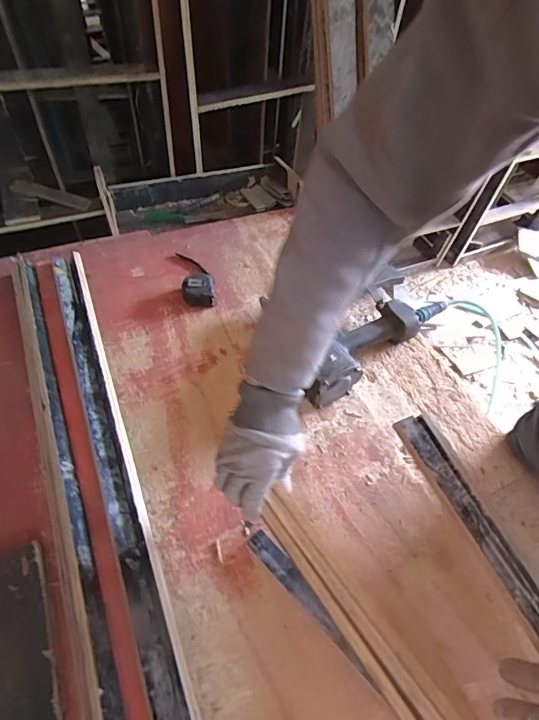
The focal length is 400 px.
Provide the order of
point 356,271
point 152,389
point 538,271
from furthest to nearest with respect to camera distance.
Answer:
point 538,271 > point 152,389 > point 356,271

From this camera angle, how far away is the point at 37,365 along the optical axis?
60.7 centimetres

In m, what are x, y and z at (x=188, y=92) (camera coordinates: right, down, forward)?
(-0.202, -0.665, 0.993)

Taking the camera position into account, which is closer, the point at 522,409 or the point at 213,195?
the point at 213,195

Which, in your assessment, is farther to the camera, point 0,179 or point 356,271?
point 0,179

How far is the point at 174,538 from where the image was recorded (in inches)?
20.22

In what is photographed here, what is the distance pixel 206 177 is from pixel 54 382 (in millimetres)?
648

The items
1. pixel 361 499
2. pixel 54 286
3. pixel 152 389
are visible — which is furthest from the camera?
pixel 54 286

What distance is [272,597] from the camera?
0.483 meters

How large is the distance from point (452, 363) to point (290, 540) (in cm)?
131.4

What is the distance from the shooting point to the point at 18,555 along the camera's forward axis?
48.3cm

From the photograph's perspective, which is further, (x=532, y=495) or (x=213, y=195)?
(x=213, y=195)

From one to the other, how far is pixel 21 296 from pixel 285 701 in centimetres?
70.1

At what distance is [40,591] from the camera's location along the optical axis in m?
0.461

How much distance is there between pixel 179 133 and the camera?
1.101m

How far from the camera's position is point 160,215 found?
0.942 metres

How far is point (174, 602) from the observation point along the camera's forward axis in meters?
0.470

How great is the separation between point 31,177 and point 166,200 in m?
0.430

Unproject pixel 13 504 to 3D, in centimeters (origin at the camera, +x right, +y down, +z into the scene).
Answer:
(-33.6, 18.9, 52.5)

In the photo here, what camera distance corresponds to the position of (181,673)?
0.424 meters

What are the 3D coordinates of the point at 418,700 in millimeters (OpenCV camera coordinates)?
(142, 326, 383)

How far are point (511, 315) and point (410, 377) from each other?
1.337 metres

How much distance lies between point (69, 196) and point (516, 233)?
6.610ft
